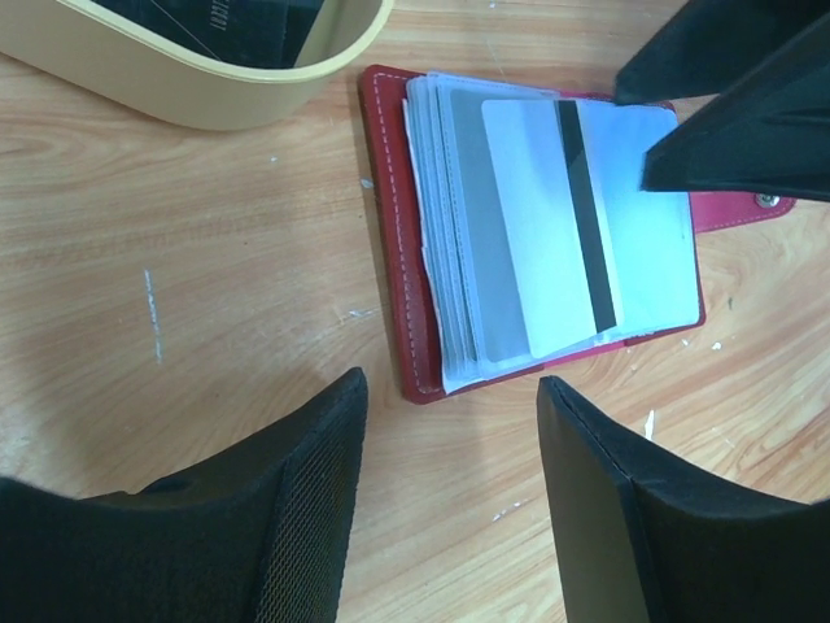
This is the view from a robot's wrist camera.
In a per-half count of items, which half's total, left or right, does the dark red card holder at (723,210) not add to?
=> Left
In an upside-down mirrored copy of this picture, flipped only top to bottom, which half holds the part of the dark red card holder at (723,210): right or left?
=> Right
